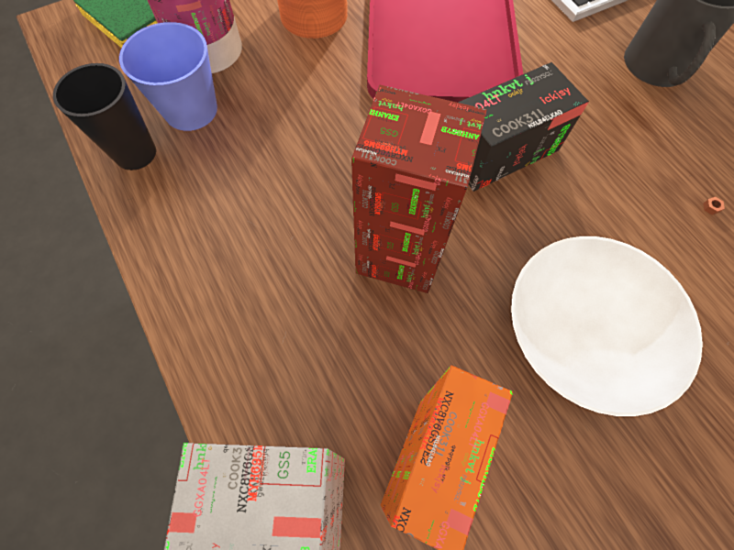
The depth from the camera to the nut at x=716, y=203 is 50.1 cm.
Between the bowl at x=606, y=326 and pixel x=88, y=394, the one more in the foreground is the bowl at x=606, y=326.
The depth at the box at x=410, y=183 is 30.1 cm.
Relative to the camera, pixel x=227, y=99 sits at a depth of 55.8 cm.
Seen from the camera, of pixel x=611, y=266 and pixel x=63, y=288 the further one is pixel x=63, y=288.
